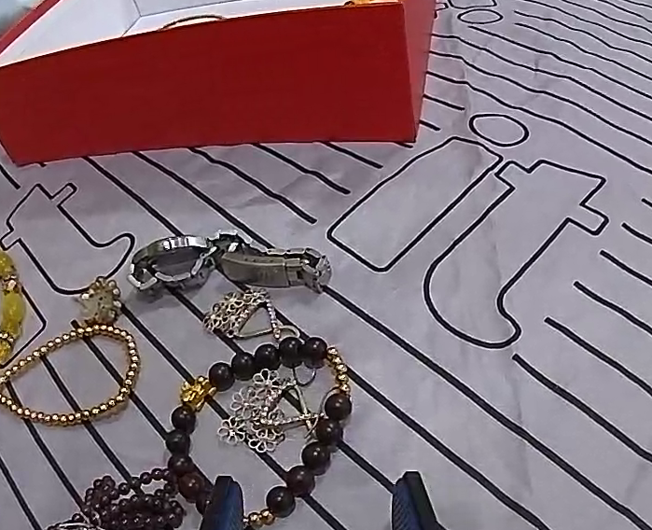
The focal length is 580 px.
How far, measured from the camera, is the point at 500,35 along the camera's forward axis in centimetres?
29.8

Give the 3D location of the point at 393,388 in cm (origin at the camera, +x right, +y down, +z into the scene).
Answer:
(2.1, 3.7, 17.3)

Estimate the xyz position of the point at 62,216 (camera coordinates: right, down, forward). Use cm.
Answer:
(-12.6, -2.7, 25.7)

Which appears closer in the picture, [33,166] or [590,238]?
[590,238]

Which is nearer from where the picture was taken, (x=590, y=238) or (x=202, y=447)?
(x=202, y=447)

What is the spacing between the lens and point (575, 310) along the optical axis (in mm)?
179

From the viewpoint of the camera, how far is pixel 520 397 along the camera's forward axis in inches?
6.41

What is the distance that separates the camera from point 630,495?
13.7 centimetres

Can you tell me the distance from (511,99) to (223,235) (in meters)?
0.148

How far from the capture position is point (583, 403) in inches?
6.21

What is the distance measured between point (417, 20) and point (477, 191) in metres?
0.087

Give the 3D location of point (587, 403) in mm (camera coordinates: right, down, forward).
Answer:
(79, 39, 157)

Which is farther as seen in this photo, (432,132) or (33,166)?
(33,166)

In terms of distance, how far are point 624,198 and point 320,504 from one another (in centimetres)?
16.2

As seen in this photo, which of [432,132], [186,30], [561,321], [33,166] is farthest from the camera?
[33,166]

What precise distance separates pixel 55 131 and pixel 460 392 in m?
0.238

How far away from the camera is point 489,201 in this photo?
21.4cm

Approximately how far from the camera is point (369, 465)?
15.8cm

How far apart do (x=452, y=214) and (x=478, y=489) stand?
10.4 centimetres

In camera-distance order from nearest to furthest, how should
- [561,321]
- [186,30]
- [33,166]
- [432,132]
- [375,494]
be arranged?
[375,494], [561,321], [186,30], [432,132], [33,166]

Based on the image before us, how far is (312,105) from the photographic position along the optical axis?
239mm

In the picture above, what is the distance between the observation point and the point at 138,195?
0.253 m

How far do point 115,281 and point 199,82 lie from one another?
9.2 cm
